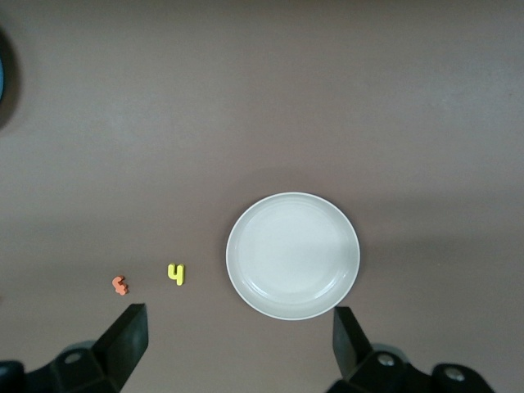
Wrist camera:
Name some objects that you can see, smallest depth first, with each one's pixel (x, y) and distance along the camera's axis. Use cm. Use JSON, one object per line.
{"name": "white plate", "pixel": [290, 255], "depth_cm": 49.1}
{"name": "yellow number four", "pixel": [175, 273], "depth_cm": 50.7}

